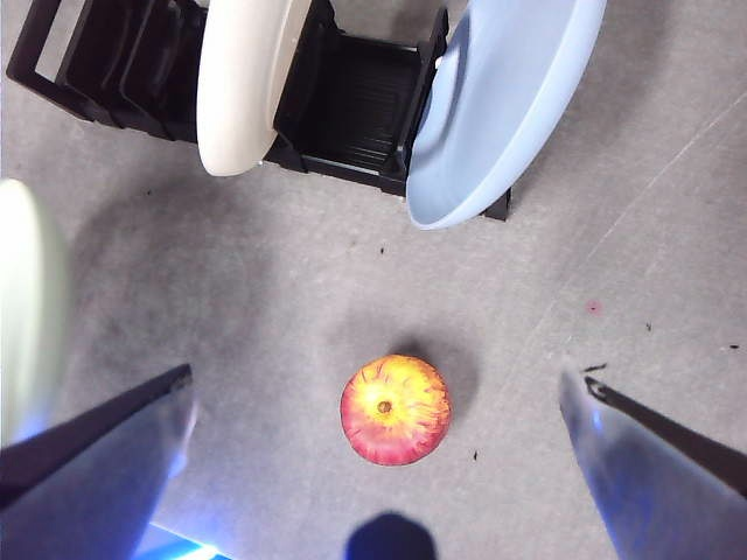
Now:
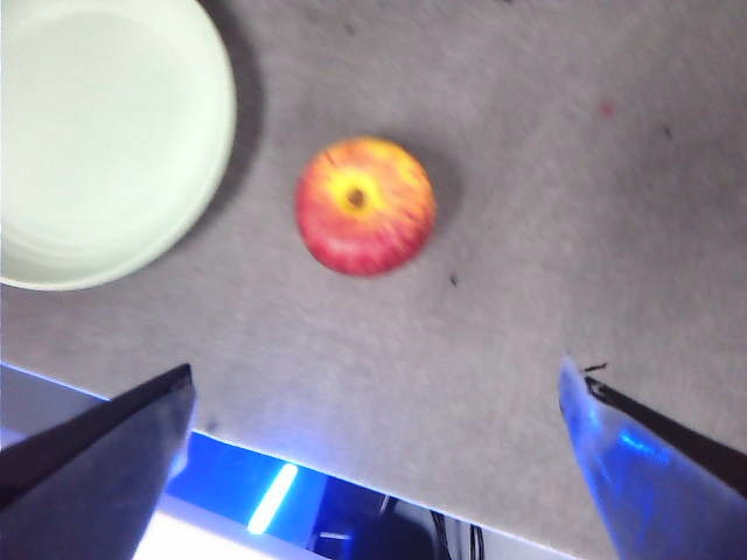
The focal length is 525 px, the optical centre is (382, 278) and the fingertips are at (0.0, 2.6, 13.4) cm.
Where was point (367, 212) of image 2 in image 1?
[392, 418]
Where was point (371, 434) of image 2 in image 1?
out of view
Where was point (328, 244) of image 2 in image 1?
[364, 444]
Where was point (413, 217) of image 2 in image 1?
[427, 424]
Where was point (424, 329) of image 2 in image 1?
[452, 499]
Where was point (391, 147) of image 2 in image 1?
[411, 363]
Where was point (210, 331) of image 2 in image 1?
[284, 495]
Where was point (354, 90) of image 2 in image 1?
[386, 298]
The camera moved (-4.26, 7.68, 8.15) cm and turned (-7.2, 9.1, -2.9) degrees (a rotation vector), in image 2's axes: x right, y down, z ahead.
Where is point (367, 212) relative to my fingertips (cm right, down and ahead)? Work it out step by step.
In image 1: (392, 418)
Lens distortion: small
Without the rotation = (392, 418) rotated by (7.2, -9.1, 2.9) degrees = (303, 348)
Disparity in y = 348 - 212 = 136 px
Pixels from centre = 348 - 278 = 70 px
Depth = (focal length * move down - pixels from centre * move ahead) / disparity = (525 * 7.68 - 70 * 8.15) / 136 = (4032 - 570.5) / 136 = 3461.5 / 136 = 25.5 cm
Right of the camera = (x - centre x) * depth / focal length = (367 - 382) * 25.5 / 525 = -0.7 cm
Down from the camera = (y - centre y) * depth / focal length = (212 - 278) * 25.5 / 525 = -3.2 cm
From the fingertips = (right, down, depth) - fingertips = (-0.7, -3.2, 25.5) - (0.0, 2.6, 13.4) = (-0.7, -5.8, 12.1) cm
Between the fingers? no
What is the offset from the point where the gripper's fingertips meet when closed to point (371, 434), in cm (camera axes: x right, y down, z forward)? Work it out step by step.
In image 1: out of view, so can't triangulate
Depth by eye ≈ 30.5 cm
Right of the camera = (x - centre x) * depth / focal length = (371 - 382) * 30.5 / 525 = -0.6 cm
Down from the camera = (y - centre y) * depth / focal length = (434 - 278) * 30.5 / 525 = 9.1 cm
From the fingertips = (right, down, depth) - fingertips = (-0.6, 9.1, 30.5) - (0.0, 2.6, 13.4) = (-0.6, 6.5, 17.1) cm
Between the fingers? no
